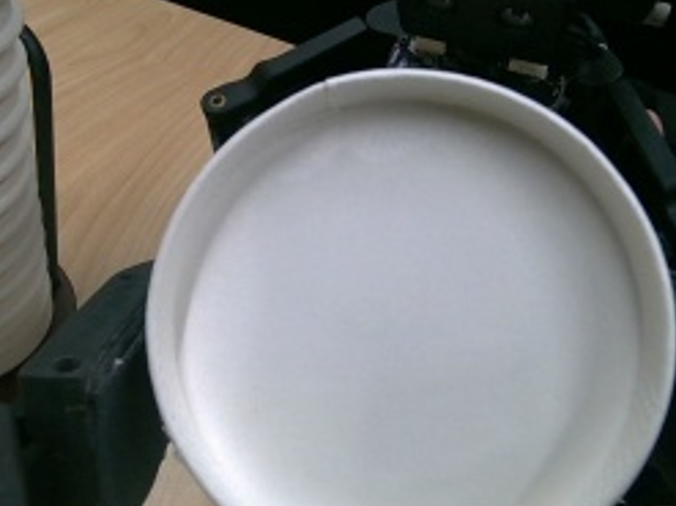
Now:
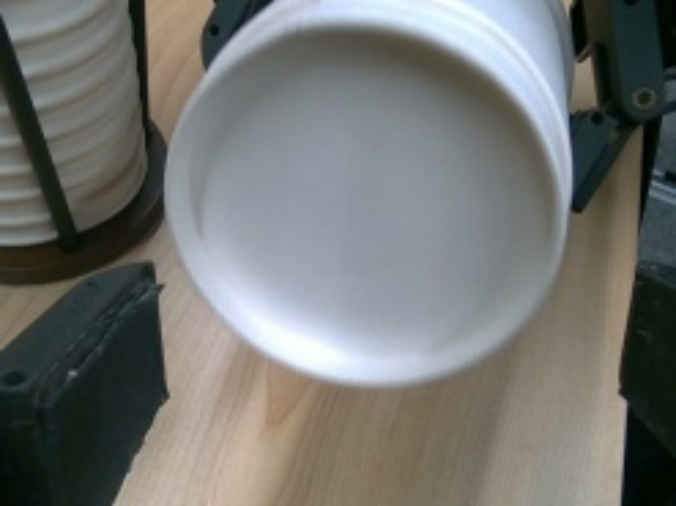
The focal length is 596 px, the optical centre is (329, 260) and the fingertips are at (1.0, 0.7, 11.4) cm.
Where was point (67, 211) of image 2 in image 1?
out of view
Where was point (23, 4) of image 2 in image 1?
out of view
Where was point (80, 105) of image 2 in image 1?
out of view
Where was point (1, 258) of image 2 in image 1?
out of view
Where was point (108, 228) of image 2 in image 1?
[4, 381]
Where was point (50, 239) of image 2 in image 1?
out of view
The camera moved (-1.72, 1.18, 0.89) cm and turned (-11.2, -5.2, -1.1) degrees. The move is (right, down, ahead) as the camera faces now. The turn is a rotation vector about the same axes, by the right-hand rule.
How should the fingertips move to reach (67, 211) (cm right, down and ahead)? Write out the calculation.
In image 1: out of view, so can't triangulate
Depth ≈ 20.9 cm
Right of the camera = (x − centre x) × depth / focal length = (67 − 329) × 20.9 / 596 = -9.2 cm
Down from the camera = (y − centre y) × depth / focal length = (211 − 260) × 20.9 / 596 = -1.7 cm
From the fingertips = (right, down, depth) − fingertips = (-9.2, -1.7, 20.9) − (1.0, 0.7, 11.4) = (-10.2, -2.4, 9.5) cm
Is that point where the fingertips would close? no
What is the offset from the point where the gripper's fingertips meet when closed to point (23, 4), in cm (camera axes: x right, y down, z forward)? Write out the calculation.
In image 1: out of view, so can't triangulate
Depth ≈ 15.2 cm
Right of the camera = (x − centre x) × depth / focal length = (23 − 329) × 15.2 / 596 = -7.8 cm
Down from the camera = (y − centre y) × depth / focal length = (4 − 260) × 15.2 / 596 = -6.5 cm
From the fingertips = (right, down, depth) − fingertips = (-7.8, -6.5, 15.2) − (1.0, 0.7, 11.4) = (-8.8, -7.2, 3.8) cm
Is that point where the fingertips would close? no
